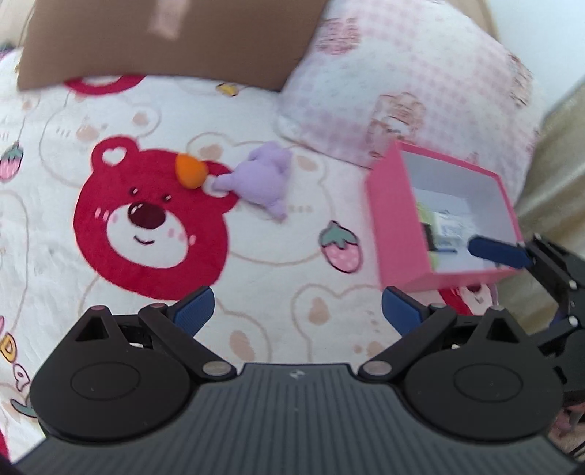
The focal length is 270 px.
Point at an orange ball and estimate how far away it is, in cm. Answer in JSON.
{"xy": [190, 170], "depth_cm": 32.9}
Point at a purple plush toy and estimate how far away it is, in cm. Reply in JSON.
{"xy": [261, 179], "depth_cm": 35.7}
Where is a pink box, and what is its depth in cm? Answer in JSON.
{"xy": [397, 227], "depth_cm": 35.5}
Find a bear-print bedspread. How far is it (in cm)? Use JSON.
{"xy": [154, 270], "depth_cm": 28.6}
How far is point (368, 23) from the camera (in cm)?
34.0
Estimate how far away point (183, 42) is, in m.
0.352
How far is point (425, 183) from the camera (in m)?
0.468
